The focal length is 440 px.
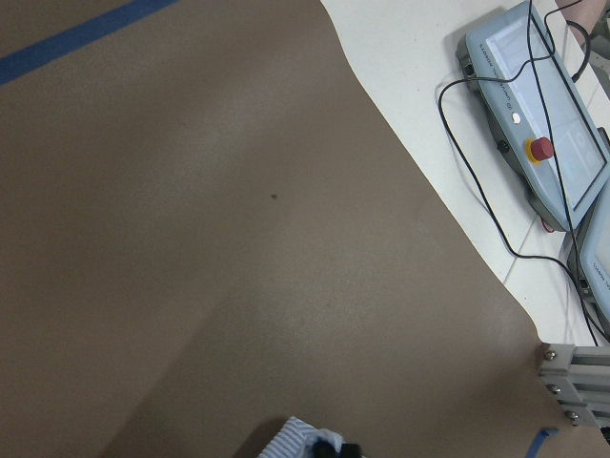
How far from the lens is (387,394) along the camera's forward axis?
27.1 centimetres

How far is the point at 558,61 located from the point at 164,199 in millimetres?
668

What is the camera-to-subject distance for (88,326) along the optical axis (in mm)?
188

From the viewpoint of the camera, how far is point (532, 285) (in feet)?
1.871

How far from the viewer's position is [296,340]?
0.799 ft

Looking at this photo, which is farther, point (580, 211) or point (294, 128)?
point (580, 211)

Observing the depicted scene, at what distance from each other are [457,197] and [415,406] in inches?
11.96

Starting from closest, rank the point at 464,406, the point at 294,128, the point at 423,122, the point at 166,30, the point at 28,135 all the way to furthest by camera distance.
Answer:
the point at 28,135
the point at 166,30
the point at 294,128
the point at 464,406
the point at 423,122

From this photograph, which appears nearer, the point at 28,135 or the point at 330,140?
the point at 28,135

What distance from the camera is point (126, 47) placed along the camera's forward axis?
221mm

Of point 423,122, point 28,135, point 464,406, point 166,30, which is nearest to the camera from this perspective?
point 28,135

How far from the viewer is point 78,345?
0.606 feet

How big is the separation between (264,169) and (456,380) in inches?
7.71

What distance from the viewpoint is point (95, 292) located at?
192 millimetres

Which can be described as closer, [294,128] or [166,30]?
[166,30]

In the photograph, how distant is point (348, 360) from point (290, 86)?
0.170m

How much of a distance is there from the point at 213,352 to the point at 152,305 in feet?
0.122

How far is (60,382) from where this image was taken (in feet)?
0.586

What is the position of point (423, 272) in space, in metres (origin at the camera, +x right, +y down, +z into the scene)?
(0.082, 0.028, 0.309)

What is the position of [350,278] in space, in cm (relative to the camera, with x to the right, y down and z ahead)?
(2.7, 2.9, 27.2)

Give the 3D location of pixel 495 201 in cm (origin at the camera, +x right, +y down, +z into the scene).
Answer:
(24.0, -3.8, 56.2)

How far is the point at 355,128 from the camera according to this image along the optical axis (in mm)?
300

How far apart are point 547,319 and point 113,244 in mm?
559
